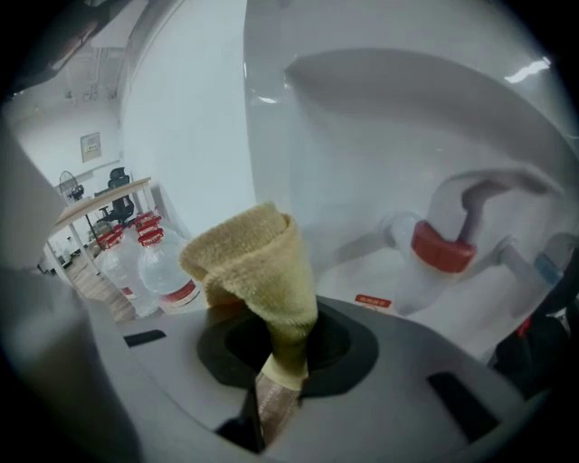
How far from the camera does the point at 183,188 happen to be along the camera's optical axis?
0.622m

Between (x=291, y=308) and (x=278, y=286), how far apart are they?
0.056 feet

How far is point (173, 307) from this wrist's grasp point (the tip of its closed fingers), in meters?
0.741

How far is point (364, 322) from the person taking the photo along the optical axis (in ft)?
0.200

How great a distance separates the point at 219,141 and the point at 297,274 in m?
0.524

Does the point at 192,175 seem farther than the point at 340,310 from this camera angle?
Yes

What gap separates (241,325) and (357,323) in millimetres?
63

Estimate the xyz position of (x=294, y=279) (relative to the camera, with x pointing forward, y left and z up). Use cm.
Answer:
(7.4, -0.1, -2.8)

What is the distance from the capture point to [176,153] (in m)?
0.535

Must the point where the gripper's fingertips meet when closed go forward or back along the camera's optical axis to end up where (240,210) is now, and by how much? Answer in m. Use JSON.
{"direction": "forward", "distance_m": 0.370}

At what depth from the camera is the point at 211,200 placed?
1.767 feet

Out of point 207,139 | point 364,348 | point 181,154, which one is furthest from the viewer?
point 181,154

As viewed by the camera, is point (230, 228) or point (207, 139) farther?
point (207, 139)

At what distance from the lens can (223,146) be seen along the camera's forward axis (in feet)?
1.295

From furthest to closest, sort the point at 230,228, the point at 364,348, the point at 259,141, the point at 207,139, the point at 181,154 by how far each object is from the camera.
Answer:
1. the point at 181,154
2. the point at 207,139
3. the point at 259,141
4. the point at 230,228
5. the point at 364,348

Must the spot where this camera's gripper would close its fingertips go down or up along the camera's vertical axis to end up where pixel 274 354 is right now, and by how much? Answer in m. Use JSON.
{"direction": "down", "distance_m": 0.043}

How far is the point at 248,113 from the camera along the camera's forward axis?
0.302 m

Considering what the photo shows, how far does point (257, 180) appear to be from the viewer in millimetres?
376

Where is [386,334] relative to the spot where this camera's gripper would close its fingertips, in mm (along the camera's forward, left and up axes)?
(-57, -53, 3)

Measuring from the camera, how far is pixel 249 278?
65mm

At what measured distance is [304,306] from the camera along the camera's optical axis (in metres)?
0.075

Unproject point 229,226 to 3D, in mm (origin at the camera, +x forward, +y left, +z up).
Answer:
(67, 32, 2)

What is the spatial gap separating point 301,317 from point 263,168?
0.364 m

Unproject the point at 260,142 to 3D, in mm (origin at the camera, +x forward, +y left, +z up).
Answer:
(324, 85, 232)

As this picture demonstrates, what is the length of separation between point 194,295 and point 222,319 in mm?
695

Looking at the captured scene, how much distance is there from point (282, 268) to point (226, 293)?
0.041 meters

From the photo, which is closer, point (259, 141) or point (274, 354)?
point (274, 354)
